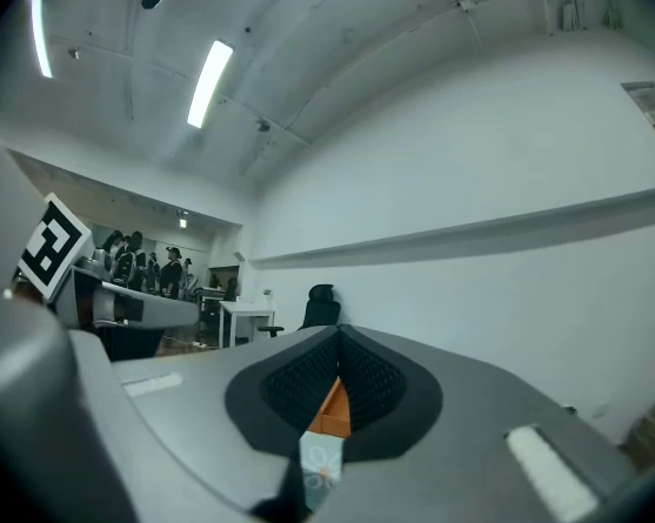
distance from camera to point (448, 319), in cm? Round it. Roughly 94 centimetres
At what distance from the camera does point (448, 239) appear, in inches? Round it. Roughly 40 inches
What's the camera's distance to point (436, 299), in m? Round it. Roughly 1.02 metres
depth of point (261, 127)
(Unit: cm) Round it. Roughly 192 centimetres
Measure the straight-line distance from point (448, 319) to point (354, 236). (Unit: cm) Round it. Roughly 93 centimetres
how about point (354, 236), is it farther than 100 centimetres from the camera Yes
